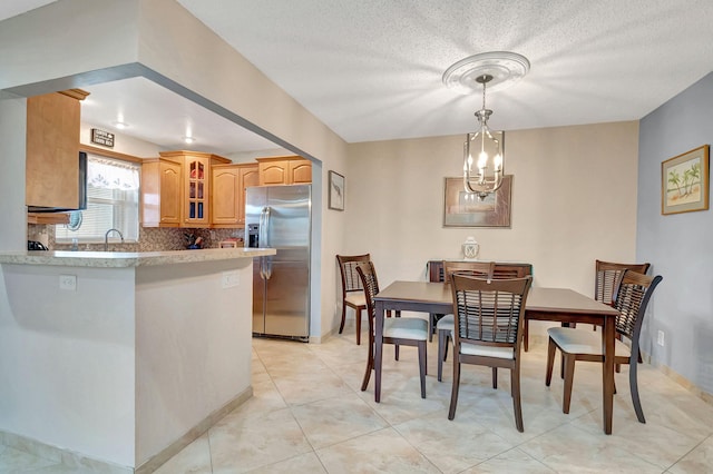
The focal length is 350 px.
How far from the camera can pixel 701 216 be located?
2.68 metres

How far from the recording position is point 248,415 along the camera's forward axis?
2.27 m

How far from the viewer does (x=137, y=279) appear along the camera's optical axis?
1640 mm

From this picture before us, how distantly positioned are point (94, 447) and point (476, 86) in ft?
11.0

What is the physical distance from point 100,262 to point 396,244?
3.37m

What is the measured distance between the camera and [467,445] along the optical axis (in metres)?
1.97

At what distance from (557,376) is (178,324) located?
299 cm

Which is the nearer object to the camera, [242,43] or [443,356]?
[242,43]

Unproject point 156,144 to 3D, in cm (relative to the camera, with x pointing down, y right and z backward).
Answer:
(-127, -273, -476)

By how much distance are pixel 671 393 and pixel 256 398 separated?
3.14 meters

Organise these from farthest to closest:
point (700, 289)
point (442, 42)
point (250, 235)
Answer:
point (250, 235) > point (700, 289) > point (442, 42)

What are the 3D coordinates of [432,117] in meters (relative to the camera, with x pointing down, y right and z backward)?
(-1.25, 0.80, -3.64)

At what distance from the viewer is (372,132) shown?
13.8 feet

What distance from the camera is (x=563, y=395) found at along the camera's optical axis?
8.28ft

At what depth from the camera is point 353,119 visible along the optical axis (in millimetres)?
3750

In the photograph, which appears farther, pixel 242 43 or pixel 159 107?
pixel 159 107

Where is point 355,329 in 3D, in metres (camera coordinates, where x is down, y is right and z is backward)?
(1.13, -0.01, -4.25)

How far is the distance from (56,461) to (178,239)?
3.73 m

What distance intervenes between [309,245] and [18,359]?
244cm

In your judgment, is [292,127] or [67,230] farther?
[67,230]

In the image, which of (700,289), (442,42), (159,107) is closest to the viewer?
(442,42)

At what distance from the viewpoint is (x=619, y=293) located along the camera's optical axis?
255 centimetres

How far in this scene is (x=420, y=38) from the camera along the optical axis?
2.21m
